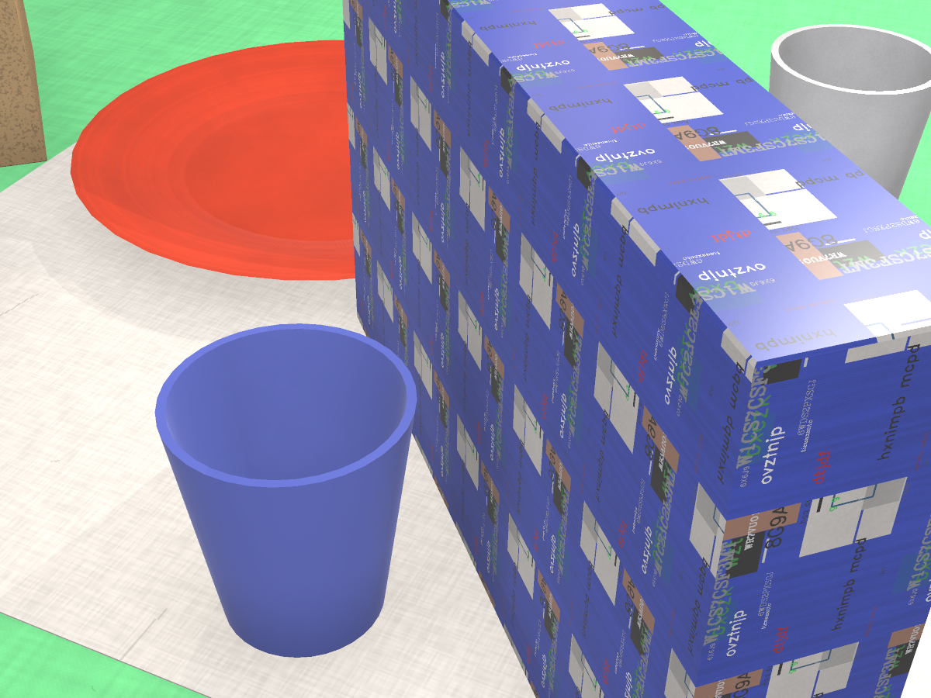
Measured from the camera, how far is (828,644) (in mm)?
289

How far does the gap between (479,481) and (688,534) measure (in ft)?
0.522

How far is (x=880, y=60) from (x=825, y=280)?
0.358m

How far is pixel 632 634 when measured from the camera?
0.313m

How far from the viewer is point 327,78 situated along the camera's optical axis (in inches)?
29.49

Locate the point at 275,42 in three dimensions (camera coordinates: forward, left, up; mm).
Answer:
(815, 120, 194)

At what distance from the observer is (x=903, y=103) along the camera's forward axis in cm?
51.9

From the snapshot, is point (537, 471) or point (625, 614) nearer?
point (625, 614)

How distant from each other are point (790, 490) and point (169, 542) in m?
0.272

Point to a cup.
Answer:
[292,424]

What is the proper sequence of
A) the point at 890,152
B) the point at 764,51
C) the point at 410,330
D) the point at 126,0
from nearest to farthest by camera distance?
the point at 410,330
the point at 890,152
the point at 764,51
the point at 126,0

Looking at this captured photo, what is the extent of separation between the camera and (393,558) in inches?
17.93

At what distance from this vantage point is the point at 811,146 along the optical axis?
29.5 centimetres

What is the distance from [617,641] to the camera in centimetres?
32.4

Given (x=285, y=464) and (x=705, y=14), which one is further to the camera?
(x=705, y=14)

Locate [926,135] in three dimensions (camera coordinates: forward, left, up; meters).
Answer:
(0.724, -0.259, 0.120)

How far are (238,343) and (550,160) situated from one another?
15.0 cm

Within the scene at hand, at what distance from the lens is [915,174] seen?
2.252ft
